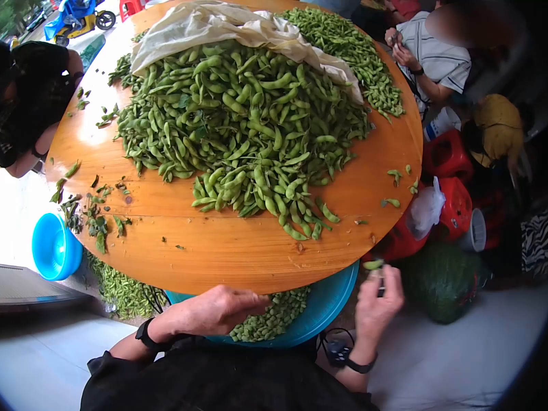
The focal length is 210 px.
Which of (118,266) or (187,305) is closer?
(187,305)

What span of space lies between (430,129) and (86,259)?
2.828 meters

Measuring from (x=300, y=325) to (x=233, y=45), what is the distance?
0.542 m

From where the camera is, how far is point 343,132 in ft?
1.350

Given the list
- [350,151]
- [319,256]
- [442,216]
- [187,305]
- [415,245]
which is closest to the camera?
[187,305]

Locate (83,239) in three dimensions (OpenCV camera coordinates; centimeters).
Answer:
(-37.6, 7.5, 28.6)

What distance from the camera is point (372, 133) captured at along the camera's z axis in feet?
1.478

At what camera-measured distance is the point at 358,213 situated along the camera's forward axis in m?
0.393

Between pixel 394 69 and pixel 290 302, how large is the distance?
839mm

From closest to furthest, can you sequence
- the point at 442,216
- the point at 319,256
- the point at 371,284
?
the point at 371,284 < the point at 319,256 < the point at 442,216

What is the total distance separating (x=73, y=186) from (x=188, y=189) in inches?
11.40

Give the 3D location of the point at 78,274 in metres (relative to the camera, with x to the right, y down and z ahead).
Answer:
(-1.144, 0.446, 0.786)

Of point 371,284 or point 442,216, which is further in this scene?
point 442,216

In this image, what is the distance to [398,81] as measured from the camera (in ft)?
1.807

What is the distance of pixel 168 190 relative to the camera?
1.132ft

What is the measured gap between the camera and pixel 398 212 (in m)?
0.411

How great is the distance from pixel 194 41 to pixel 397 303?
0.491 m

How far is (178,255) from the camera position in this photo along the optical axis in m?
0.321

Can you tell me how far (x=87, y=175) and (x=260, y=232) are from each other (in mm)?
393

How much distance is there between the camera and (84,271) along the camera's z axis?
0.806 meters

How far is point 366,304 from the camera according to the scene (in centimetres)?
26.8

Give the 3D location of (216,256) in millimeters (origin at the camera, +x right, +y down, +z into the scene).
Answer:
(-94, 85, 332)
